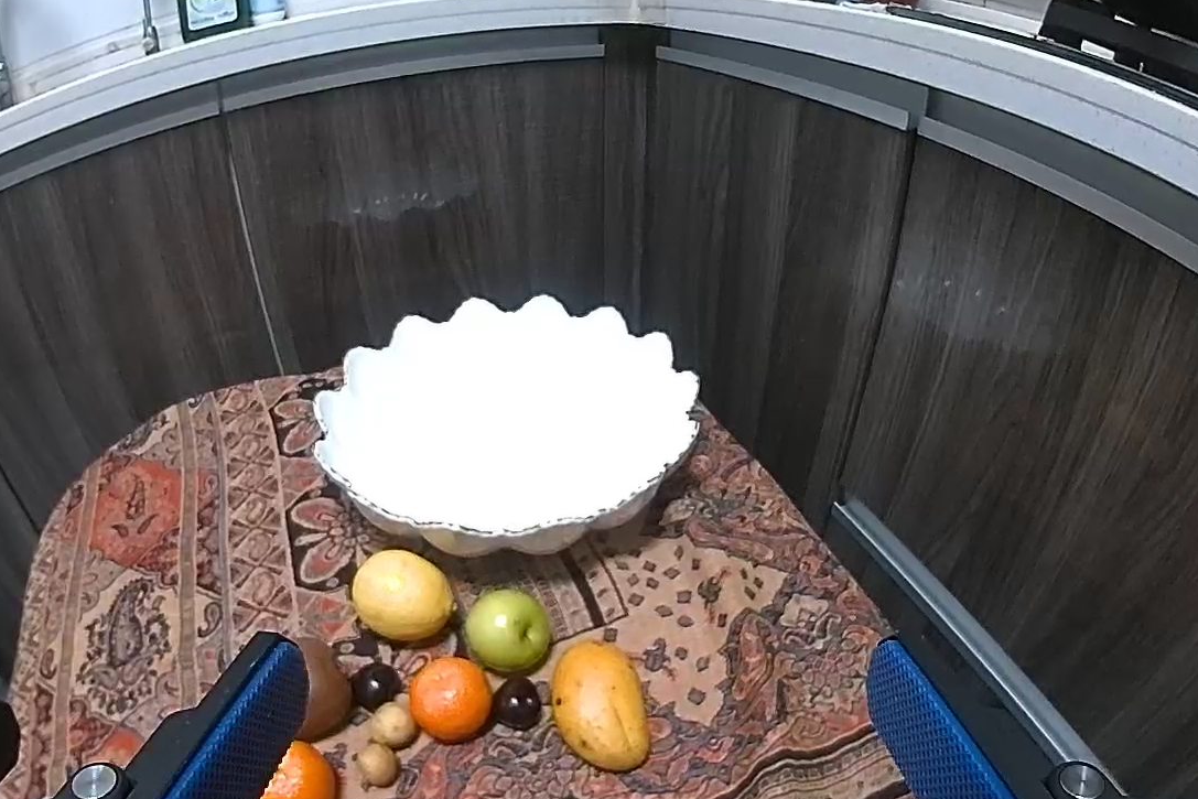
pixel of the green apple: [508, 633]
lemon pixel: [403, 594]
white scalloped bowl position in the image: [506, 439]
